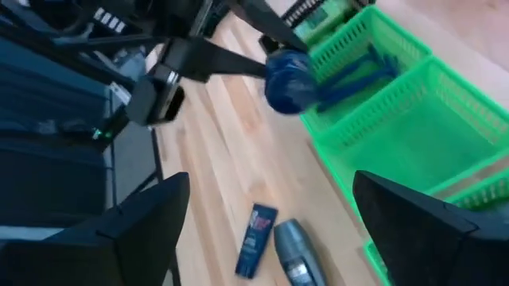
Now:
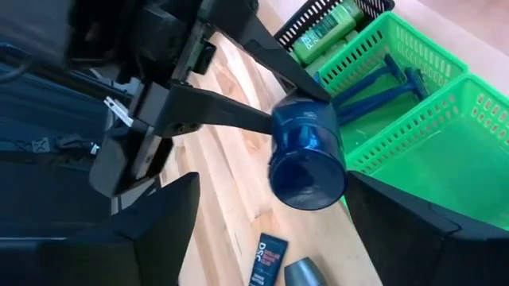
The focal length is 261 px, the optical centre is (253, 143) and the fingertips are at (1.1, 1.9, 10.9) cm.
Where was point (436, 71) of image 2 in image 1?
[408, 56]
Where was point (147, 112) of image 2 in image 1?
[171, 59]
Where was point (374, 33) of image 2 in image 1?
[359, 23]
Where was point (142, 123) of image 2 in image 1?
[166, 68]
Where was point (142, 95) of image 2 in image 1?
[168, 46]
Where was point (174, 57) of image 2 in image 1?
[192, 18]
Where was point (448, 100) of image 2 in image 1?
[416, 80]
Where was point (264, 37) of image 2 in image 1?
[260, 3]
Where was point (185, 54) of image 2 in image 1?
[199, 17]
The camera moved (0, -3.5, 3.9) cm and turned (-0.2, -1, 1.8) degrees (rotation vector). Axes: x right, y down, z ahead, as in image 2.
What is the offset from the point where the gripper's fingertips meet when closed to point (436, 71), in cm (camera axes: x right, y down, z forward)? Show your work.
Same point in image 1: (408, 56)
Lens distortion: small
With the camera's turn undone = (408, 56) rotated by (0.2, 1, -1.8) degrees = (412, 49)
Parallax in x = 412 - 436 = -24 px
Pixels from centre = 412 - 253 = 159 px
Depth = (focal length * move right - pixels from centre * move ahead) / parallax = (261 * 0 - 159 * 3.9) / (-24) = (0 - 620.1) / (-24) = -620.1 / (-24) = 25.8 cm
Right of the camera: about 18.3 cm
Down from the camera: about -7.2 cm
From the fingertips = (right, down, depth) - fingertips = (18.3, -7.2, 25.8) - (1.1, 1.9, 10.9) = (17.2, -9.1, 14.9) cm
Would the fingertips close on that exact spot? no
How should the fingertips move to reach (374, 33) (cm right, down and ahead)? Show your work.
Same point in image 1: (359, 23)
Lens distortion: small
With the camera's turn undone = (359, 23) rotated by (0.2, 1, -1.8) degrees = (361, 18)
Parallax in y = 18 - 33 = -15 px
Pixels from centre = 18 - 143 = -125 px
Depth = (focal length * move down - pixels from centre * move ahead) / parallax = (261 * (-3.5) - (-125) * 3.9) / (-15) = (-913.5 - (-487.5)) / (-15) = -426 / (-15) = 28.4 cm
Right of the camera: about 13.4 cm
Down from the camera: about -12.0 cm
From the fingertips = (right, down, depth) - fingertips = (13.4, -12.0, 28.4) - (1.1, 1.9, 10.9) = (12.3, -13.9, 17.5) cm
Would the fingertips close on that exact spot? no
